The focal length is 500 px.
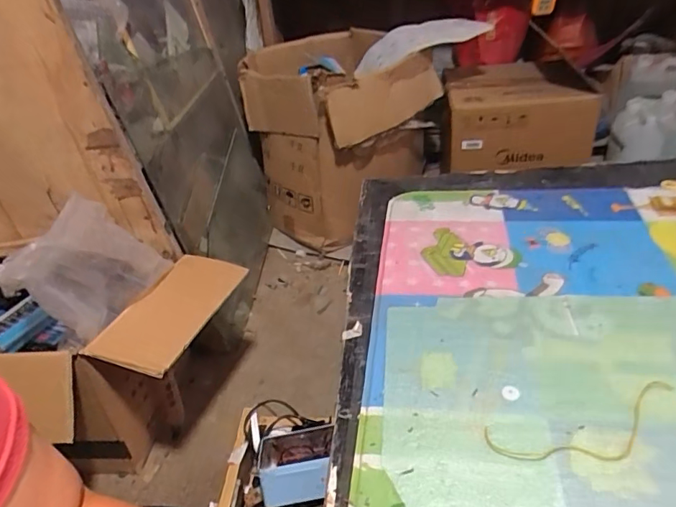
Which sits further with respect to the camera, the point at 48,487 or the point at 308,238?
the point at 308,238

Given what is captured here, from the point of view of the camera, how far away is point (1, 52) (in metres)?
0.722

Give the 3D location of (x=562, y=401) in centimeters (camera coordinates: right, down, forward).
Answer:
(25.7, 16.9, 56.8)

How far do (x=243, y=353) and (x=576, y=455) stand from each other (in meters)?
0.714

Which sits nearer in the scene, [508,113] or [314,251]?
[508,113]

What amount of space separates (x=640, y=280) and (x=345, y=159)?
662mm

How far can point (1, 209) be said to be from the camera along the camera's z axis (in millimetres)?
860

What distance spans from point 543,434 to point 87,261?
628mm

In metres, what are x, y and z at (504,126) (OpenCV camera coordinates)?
(0.406, -0.310, 1.211)

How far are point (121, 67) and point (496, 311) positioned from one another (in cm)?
69.8

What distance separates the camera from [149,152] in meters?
0.882

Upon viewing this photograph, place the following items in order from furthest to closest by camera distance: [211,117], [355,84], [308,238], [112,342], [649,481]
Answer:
[308,238], [211,117], [355,84], [112,342], [649,481]

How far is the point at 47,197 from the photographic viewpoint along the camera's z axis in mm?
841

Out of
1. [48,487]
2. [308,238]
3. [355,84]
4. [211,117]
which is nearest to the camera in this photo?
[48,487]

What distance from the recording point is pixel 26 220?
2.855 ft

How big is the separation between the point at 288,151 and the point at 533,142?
605 millimetres

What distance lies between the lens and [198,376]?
100.9 centimetres

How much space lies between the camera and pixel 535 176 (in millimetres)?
1008

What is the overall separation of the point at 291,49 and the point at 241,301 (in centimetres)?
66.5

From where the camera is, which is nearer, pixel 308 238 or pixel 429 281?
pixel 429 281

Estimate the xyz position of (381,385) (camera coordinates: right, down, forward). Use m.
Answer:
(0.054, 0.163, 0.616)

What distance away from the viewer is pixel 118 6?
32.31 inches

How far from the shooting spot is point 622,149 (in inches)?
53.68
